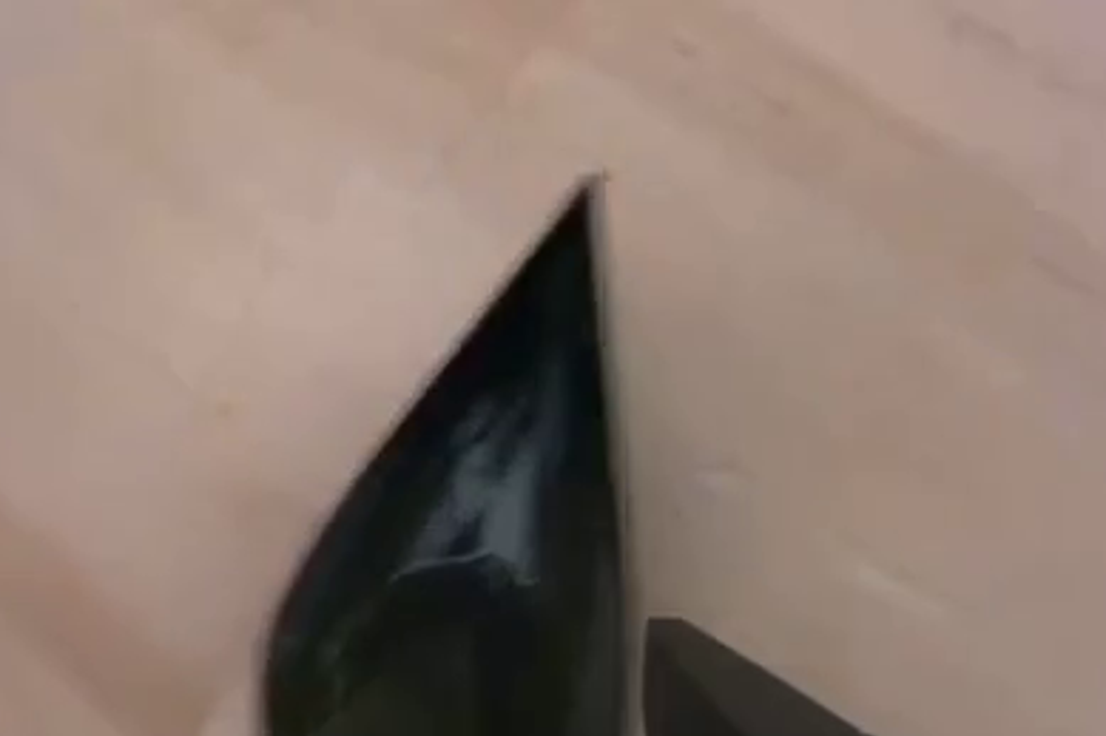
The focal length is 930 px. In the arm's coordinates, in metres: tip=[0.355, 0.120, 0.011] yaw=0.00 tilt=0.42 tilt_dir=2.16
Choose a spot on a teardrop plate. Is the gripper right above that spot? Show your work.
Teardrop plate: pixel (464, 524)
Going straight down, the gripper lands at: (582, 642)
Offset right in the picture ≈ -0.015 m
Offset up in the picture ≈ 0.015 m
Picture right, in the arm's axes = (cos(yaw), sin(yaw)) = (cos(0.00), sin(0.00)) = (1.000, 0.000)
Picture up, in the arm's axes = (-sin(yaw), cos(yaw)) = (0.000, 1.000)
Move = offset right × picture right + offset up × picture up = -0.015 × (1.000, 0.000) + 0.015 × (0.000, 1.000) = (-0.015, 0.015) m
Goal = tip + move = (0.355, 0.120) + (-0.015, 0.015) = (0.340, 0.135) m
Distance to move = √((-0.015)² + 0.015²) = 0.021 m
Lined up (within 0.02 m)? 0.021 ≥ 0.02, so no
